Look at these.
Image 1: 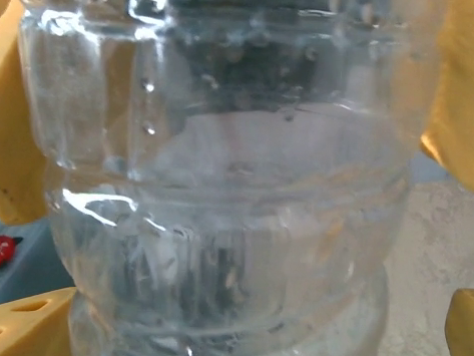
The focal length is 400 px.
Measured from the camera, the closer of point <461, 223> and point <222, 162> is point <222, 162>.
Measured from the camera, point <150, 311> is 0.062 metres away.
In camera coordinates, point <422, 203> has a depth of 0.633 metres.
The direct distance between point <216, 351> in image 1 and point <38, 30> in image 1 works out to 0.054 metres.
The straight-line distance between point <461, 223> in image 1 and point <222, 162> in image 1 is 0.639 metres.
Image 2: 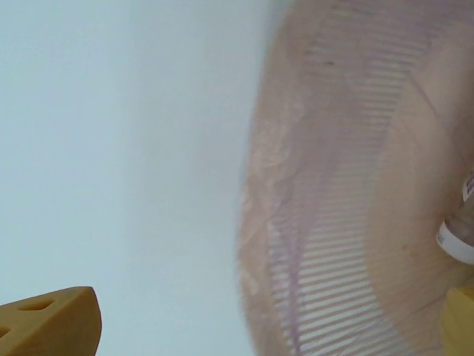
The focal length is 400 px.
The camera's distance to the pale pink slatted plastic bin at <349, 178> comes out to 0.273 metres.
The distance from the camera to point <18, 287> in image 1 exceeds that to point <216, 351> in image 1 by 0.672 metres.
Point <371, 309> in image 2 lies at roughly 0.284 metres from the camera.
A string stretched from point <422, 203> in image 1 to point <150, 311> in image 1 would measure 0.655 metres.
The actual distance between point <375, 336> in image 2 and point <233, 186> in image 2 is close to 0.196 metres.
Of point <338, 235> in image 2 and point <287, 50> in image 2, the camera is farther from point <338, 235> in image 2.
